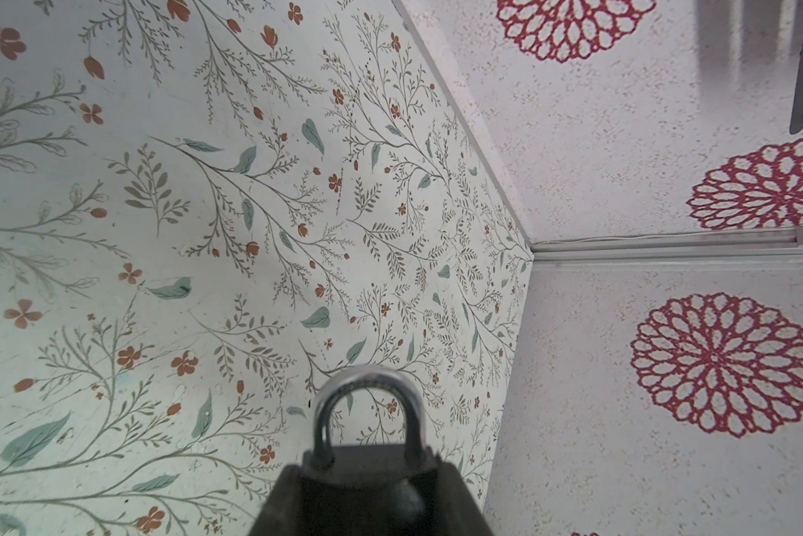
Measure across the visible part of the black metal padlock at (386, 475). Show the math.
Physical size ≈ 3.0 cm
Edges: (301, 470), (435, 479)
Size in pixels = sqrt((435 - 301)^2 + (479 - 470)^2) = 134 px
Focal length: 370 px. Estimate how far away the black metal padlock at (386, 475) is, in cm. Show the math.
Distance from the camera = focal length * physical size / size in pixels = 370 * 3.0 / 134 = 8.3 cm
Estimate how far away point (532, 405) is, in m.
0.68
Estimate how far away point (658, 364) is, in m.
0.60
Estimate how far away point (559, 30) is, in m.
0.46
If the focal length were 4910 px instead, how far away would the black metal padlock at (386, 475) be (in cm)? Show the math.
Distance from the camera = focal length * physical size / size in pixels = 4910 * 3.0 / 134 = 109.9 cm
